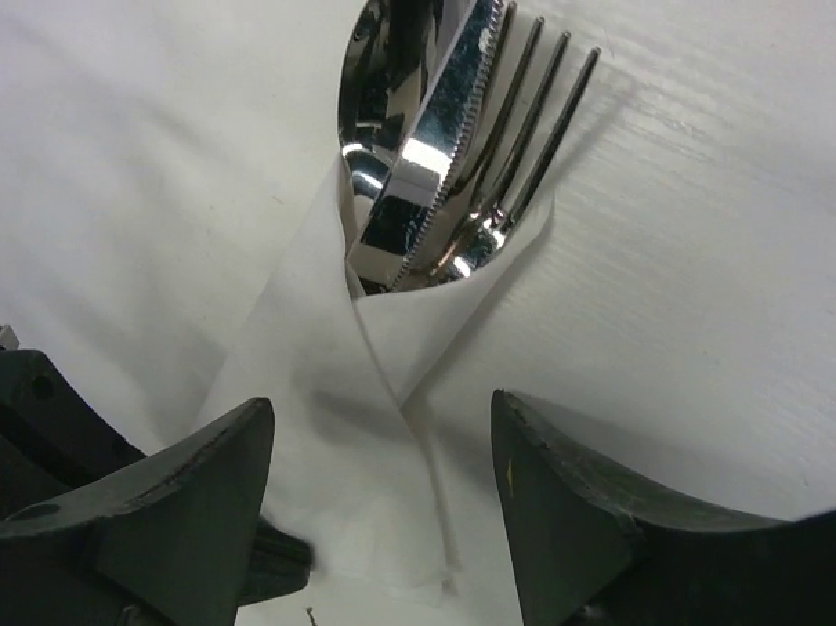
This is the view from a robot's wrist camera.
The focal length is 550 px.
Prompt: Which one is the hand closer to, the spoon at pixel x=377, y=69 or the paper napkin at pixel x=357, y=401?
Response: The paper napkin.

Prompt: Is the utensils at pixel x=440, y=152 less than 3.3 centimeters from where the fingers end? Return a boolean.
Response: False

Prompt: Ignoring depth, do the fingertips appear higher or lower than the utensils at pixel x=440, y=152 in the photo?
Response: Lower.

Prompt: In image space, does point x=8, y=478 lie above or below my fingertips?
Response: Below.

